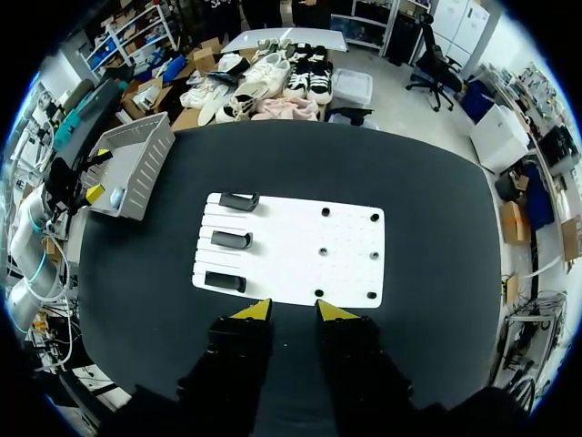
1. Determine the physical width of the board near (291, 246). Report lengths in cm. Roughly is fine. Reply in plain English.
Approximately 16 cm.
